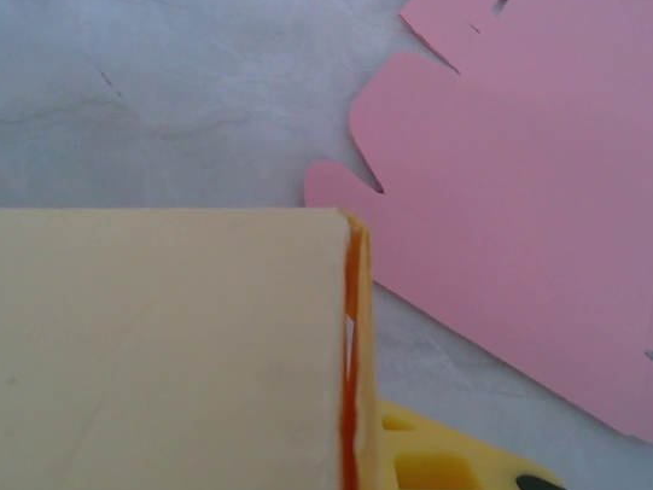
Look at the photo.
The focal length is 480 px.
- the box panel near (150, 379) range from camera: 7.7 centimetres
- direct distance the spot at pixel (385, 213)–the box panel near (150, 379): 15.8 centimetres
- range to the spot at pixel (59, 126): 21.4 centimetres
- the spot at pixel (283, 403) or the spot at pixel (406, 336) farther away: The spot at pixel (406, 336)
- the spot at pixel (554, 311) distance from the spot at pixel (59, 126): 24.2 centimetres
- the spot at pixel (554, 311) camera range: 21.9 centimetres
